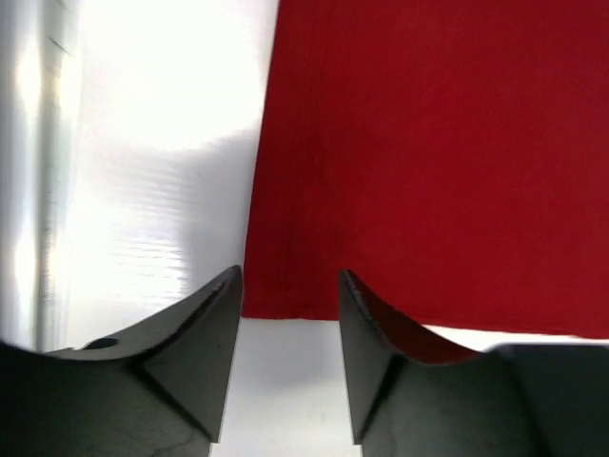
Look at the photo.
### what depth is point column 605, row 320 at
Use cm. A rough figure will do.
23 cm

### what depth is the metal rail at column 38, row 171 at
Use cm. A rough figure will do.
17 cm

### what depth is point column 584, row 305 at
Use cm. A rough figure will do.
22 cm

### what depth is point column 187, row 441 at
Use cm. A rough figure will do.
8 cm

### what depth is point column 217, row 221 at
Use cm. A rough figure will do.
17 cm

